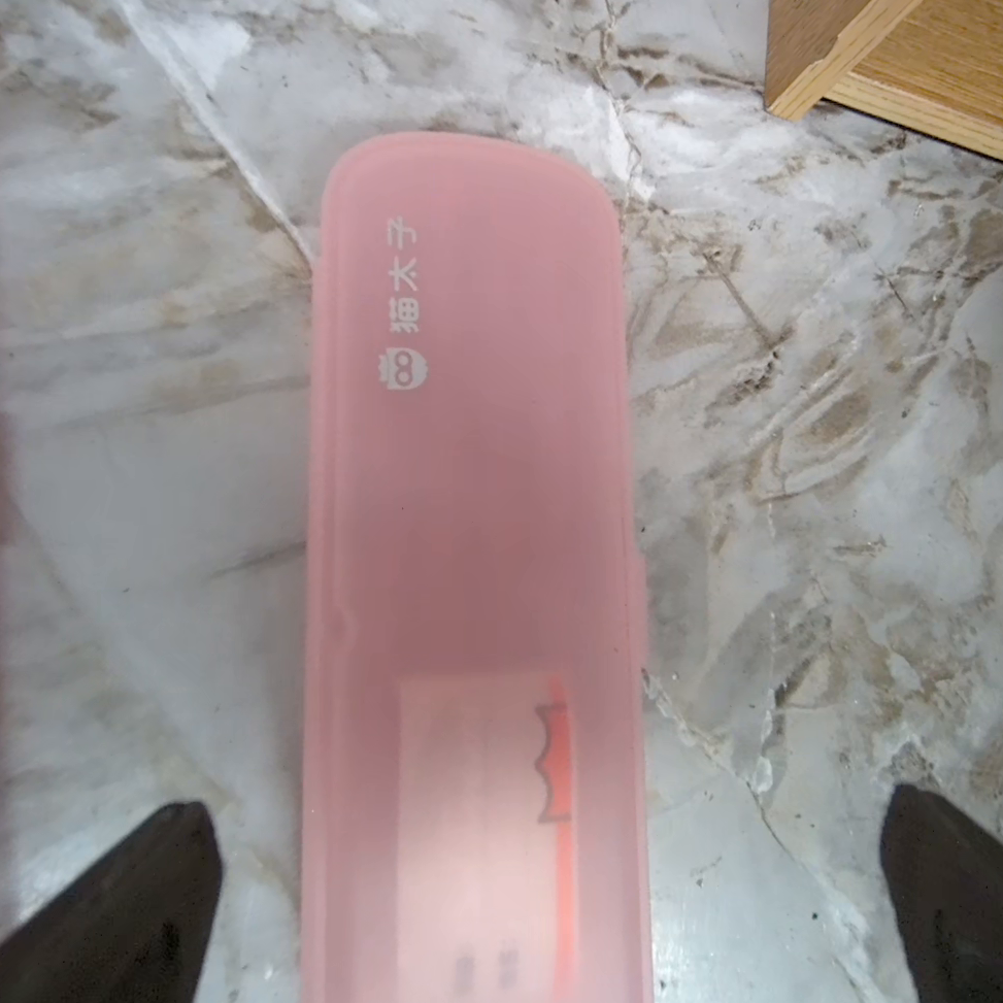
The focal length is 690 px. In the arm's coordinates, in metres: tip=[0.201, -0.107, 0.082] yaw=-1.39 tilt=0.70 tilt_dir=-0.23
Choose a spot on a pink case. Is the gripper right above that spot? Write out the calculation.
Pink case: pixel (476, 583)
Spot straight below the gripper: (467, 734)
Offset right in the picture ≈ 0.001 m
Offset up in the picture ≈ 0.029 m
Picture right, in the arm's axes = (cos(yaw), sin(yaw)) = (cos(-1.39), sin(-1.39)) = (0.180, -0.984)
Picture up, in the arm's axes = (-sin(yaw), cos(yaw)) = (0.984, 0.180)
Move = offset right · picture right + offset up · picture up = 0.001 · (0.180, -0.984) + 0.029 · (0.984, 0.180) = (0.029, 0.004) m
Target = tip + move = (0.201, -0.107) + (0.029, 0.004) = (0.230, -0.103) m
Distance to move = √(0.029² + 0.004²) = 0.029 m
Lined up (within 0.02 m)? 0.029 ≥ 0.02, so no
